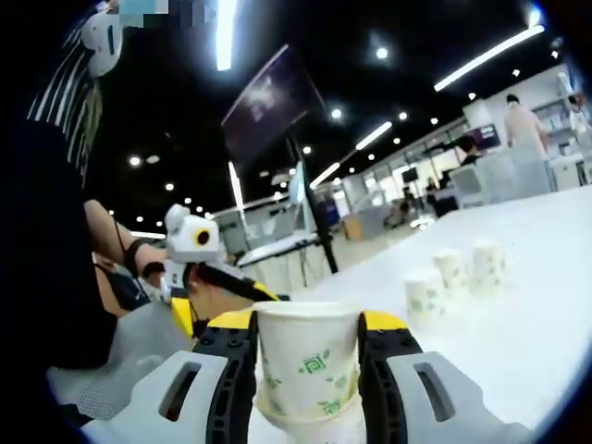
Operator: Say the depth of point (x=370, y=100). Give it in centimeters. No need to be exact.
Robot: I'd estimate 296 cm.
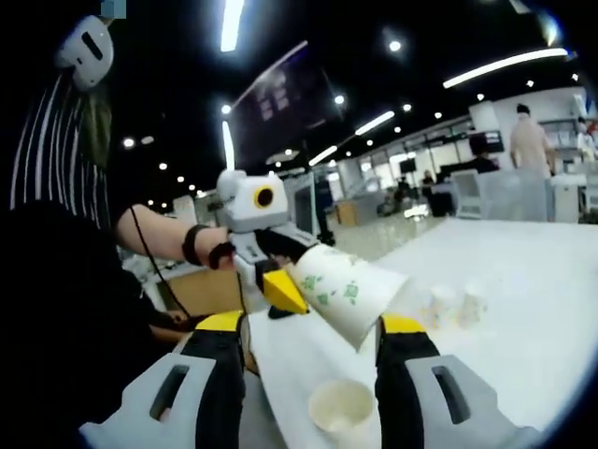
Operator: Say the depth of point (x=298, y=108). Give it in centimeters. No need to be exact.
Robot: I'd estimate 57 cm.
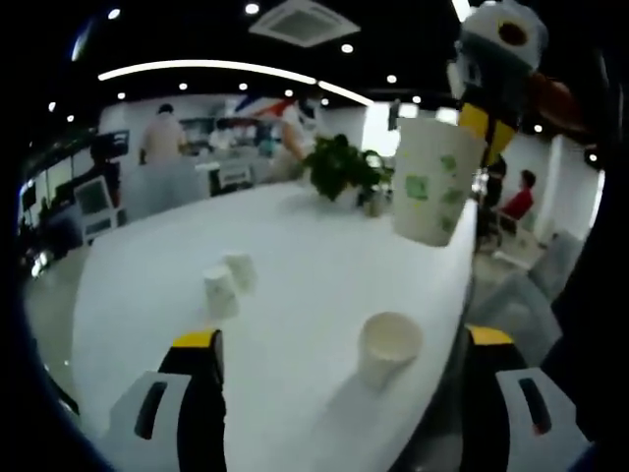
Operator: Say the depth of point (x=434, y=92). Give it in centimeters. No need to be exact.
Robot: I'd estimate 328 cm.
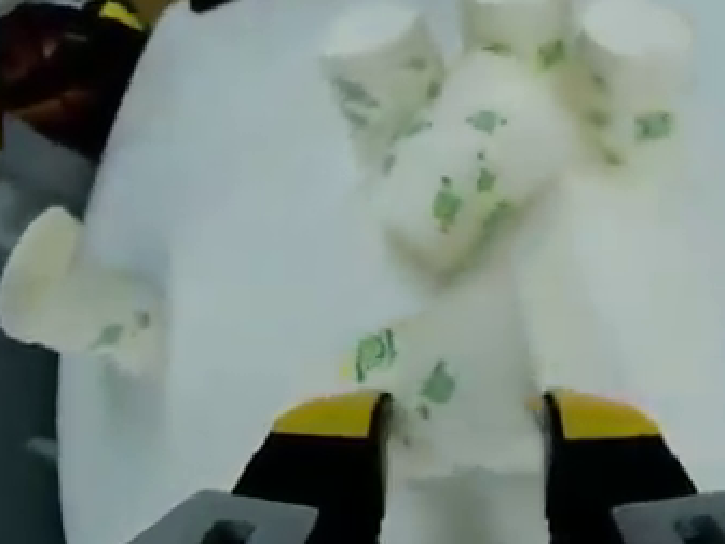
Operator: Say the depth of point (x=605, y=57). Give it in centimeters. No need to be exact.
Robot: I'd estimate 14 cm.
